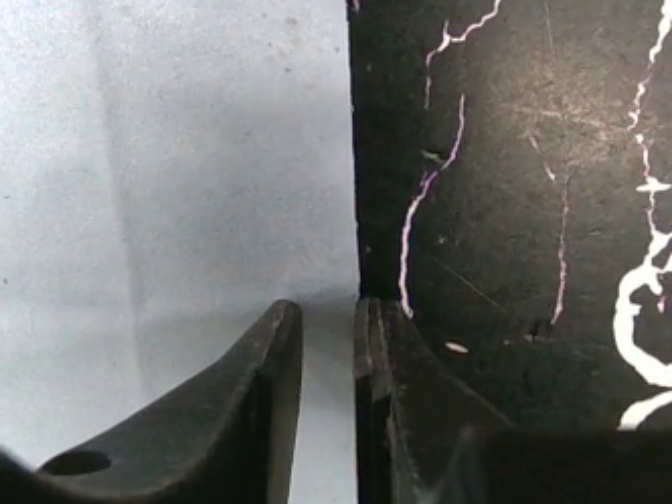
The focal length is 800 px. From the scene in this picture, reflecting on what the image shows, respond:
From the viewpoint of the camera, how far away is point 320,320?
0.153 meters

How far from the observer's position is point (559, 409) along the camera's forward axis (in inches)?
6.26

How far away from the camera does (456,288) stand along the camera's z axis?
148 mm

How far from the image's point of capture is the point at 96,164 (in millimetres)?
142

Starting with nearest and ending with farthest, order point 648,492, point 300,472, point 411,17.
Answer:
point 648,492, point 411,17, point 300,472

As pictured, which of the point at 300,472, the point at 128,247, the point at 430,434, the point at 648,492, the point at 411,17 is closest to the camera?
the point at 648,492

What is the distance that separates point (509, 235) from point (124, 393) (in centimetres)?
8.4

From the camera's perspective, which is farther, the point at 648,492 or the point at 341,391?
the point at 341,391

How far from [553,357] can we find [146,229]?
8.1cm

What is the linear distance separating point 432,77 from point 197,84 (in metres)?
0.039

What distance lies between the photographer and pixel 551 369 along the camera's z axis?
155 millimetres

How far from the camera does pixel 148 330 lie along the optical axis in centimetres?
15.8

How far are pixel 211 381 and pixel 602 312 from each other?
3.16 inches

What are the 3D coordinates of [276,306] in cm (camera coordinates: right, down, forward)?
(-1.0, 0.9, 14.0)

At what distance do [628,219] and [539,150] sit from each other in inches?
0.83

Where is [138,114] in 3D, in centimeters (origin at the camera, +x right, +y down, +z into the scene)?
(-3.4, -2.4, 13.6)

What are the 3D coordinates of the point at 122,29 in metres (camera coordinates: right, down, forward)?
(-0.035, -0.036, 0.130)

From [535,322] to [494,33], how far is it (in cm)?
5.6

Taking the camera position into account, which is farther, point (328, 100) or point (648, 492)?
point (328, 100)

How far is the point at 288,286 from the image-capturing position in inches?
5.91

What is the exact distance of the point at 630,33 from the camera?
12.3 cm

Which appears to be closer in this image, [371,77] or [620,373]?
[371,77]

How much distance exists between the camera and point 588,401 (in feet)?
0.516
